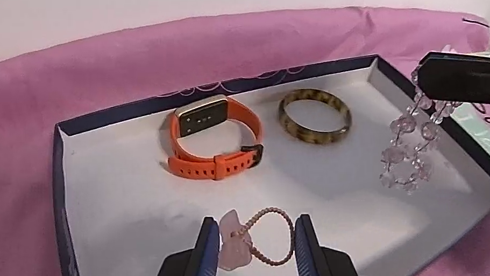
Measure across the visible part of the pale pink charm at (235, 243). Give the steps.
Physical size: about 2.5 cm
Edge pixels: (235, 209), (235, 269)
Size in pixels = 269 - 209 = 60 px
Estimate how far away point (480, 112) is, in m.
0.31
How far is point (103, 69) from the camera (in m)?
0.28
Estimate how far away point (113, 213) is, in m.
0.19
